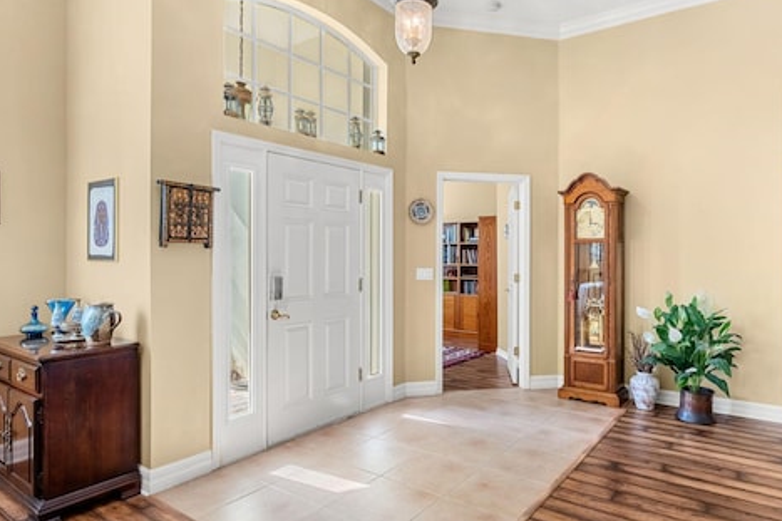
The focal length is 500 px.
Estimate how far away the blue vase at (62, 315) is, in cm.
288.9
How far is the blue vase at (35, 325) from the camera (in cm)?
288.8
